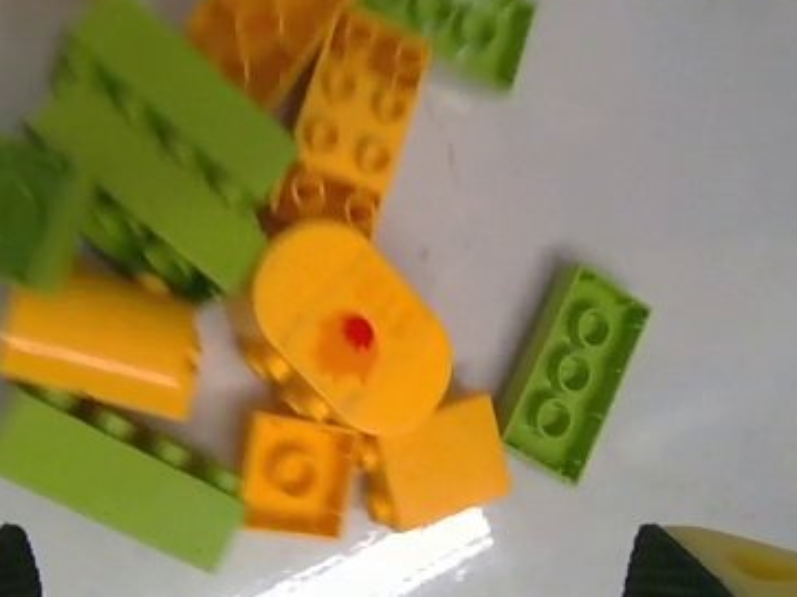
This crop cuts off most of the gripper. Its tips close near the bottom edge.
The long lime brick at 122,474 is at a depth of 206 mm.
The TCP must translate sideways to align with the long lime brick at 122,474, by 48 mm to the left.
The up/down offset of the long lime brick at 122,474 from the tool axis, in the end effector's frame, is 66 mm down.
